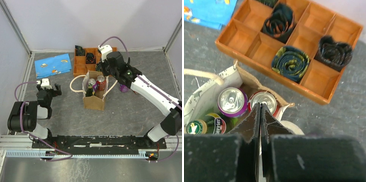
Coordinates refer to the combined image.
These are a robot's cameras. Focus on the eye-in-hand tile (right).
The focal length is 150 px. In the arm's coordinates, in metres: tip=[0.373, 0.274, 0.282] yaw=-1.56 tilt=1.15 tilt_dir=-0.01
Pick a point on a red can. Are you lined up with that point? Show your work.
Red can: pixel (269, 99)
Where the gripper would land if lowered straight down: (257, 122)
Error right in the image ≈ 0.022 m
Error up in the image ≈ 0.039 m
Image right, in the arm's axes = (cos(yaw), sin(yaw)) = (cos(-1.56), sin(-1.56)) = (0.011, -1.000)
Image up, in the arm's axes = (-sin(yaw), cos(yaw)) = (1.000, 0.011)
Move = error right × image right + error up × image up = 0.022 × (0.011, -1.000) + 0.039 × (1.000, 0.011) = (0.039, -0.022) m
Target = tip + move = (0.373, 0.274) + (0.039, -0.022) = (0.412, 0.252) m
Length of the move = √(0.039² + (-0.022)²) = 0.045 m
Lined up (within 0.02 m)? 0.045 ≥ 0.02, so no
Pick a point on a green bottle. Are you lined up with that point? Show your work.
Green bottle: pixel (205, 125)
Where the gripper would land if lowered straight down: (257, 122)
Error right in the image ≈ -0.083 m
Error up in the image ≈ -0.014 m
Image right, in the arm's axes = (cos(yaw), sin(yaw)) = (cos(-1.56), sin(-1.56)) = (0.011, -1.000)
Image up, in the arm's axes = (-sin(yaw), cos(yaw)) = (1.000, 0.011)
Move = error right × image right + error up × image up = -0.083 × (0.011, -1.000) + (-0.014) × (1.000, 0.011) = (-0.015, 0.083) m
Target = tip + move = (0.373, 0.274) + (-0.015, 0.083) = (0.358, 0.357) m
Length of the move = √((-0.015)² + 0.083²) = 0.084 m
Lined up (within 0.02 m)? 0.084 ≥ 0.02, so no
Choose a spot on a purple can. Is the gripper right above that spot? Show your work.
Purple can: pixel (232, 101)
Where the gripper would land if lowered straight down: (257, 122)
Error right in the image ≈ -0.053 m
Error up in the image ≈ 0.035 m
Image right, in the arm's axes = (cos(yaw), sin(yaw)) = (cos(-1.56), sin(-1.56)) = (0.011, -1.000)
Image up, in the arm's axes = (-sin(yaw), cos(yaw)) = (1.000, 0.011)
Move = error right × image right + error up × image up = -0.053 × (0.011, -1.000) + 0.035 × (1.000, 0.011) = (0.034, 0.053) m
Target = tip + move = (0.373, 0.274) + (0.034, 0.053) = (0.407, 0.327) m
Length of the move = √(0.034² + 0.053²) = 0.063 m
Lined up (within 0.02 m)? 0.063 ≥ 0.02, so no
